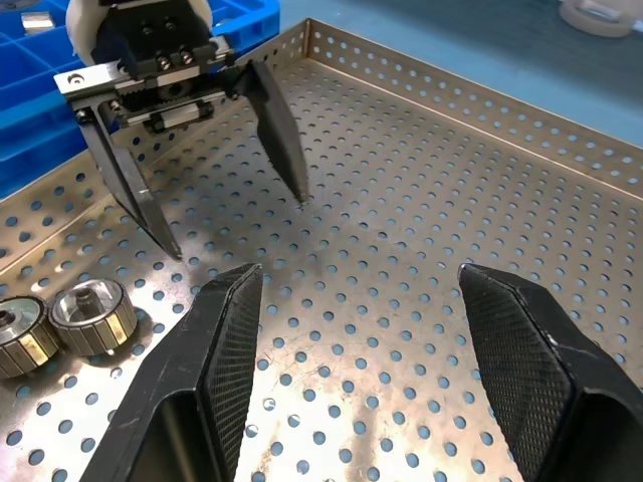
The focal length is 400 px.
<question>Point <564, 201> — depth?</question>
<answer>About 31.9 centimeters from the camera.</answer>
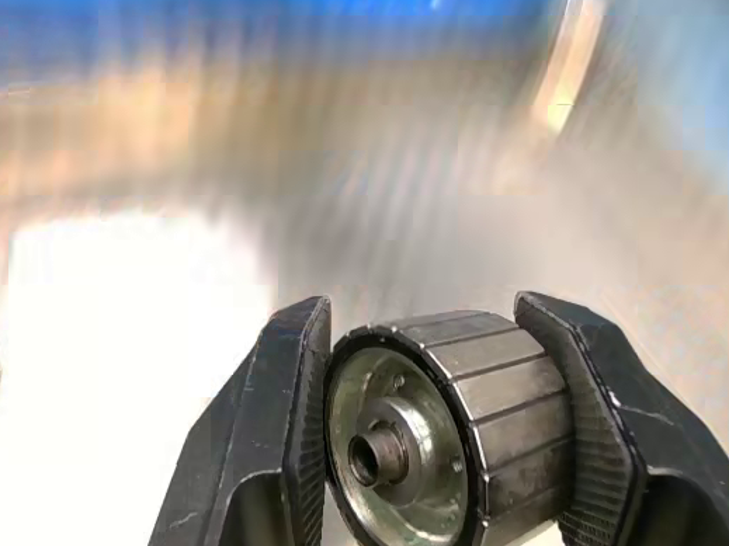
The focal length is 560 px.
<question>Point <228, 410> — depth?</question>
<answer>About 6.8 centimeters from the camera.</answer>
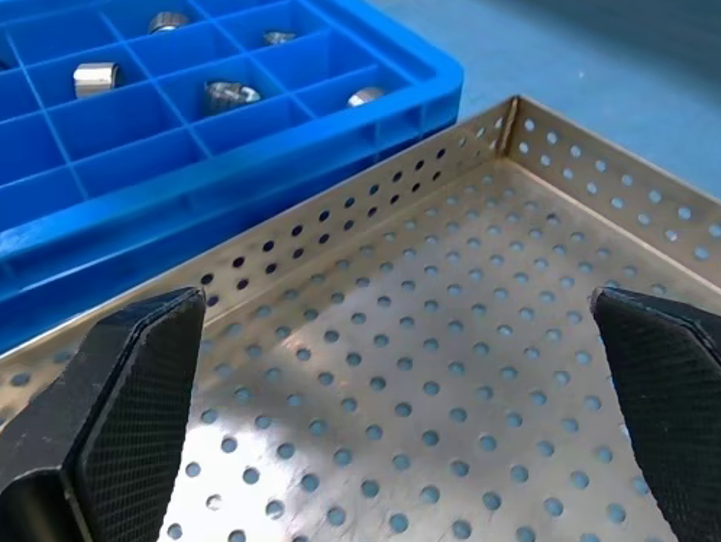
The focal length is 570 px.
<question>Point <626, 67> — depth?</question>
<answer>About 39.5 centimeters from the camera.</answer>
